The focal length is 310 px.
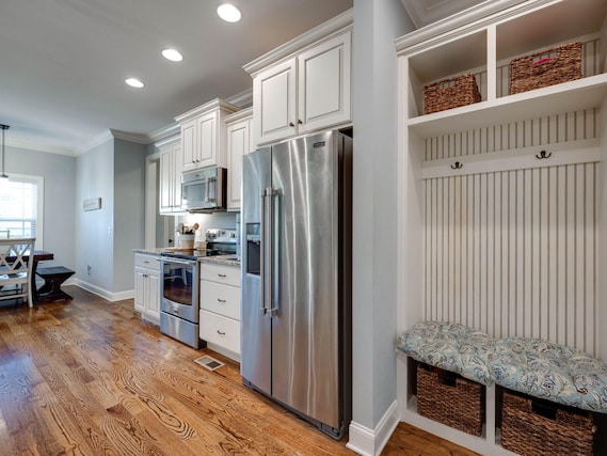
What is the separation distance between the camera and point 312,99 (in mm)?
2113

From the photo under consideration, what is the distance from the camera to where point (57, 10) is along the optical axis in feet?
7.57

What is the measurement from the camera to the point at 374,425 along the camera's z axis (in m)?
1.70

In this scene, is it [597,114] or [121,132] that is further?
[121,132]

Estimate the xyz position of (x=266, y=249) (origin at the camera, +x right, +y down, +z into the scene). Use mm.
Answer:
(-251, 144, 2089)

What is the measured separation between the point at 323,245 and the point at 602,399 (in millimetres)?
1447

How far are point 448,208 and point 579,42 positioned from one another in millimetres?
1098

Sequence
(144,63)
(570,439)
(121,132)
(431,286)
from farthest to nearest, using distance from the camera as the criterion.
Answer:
1. (121,132)
2. (144,63)
3. (431,286)
4. (570,439)

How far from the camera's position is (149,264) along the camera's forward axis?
3686 mm

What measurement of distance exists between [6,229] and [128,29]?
492 cm

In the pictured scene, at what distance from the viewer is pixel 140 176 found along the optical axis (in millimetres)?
5254

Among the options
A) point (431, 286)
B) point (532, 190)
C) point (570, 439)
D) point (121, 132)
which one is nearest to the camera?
point (570, 439)

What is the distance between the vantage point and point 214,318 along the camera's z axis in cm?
285

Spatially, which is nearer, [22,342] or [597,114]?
[597,114]

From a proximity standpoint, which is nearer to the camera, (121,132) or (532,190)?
(532,190)

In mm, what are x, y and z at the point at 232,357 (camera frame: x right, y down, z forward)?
(-643, 1166, 2805)

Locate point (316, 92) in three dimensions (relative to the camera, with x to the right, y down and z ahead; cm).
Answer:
(9, -92, 209)

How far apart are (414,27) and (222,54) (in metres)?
1.64

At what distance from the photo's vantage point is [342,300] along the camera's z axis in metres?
1.82

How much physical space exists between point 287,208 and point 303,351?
0.90 meters

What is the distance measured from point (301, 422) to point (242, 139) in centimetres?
252

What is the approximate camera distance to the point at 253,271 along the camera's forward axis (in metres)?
2.27

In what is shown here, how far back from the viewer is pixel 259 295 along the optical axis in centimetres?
217
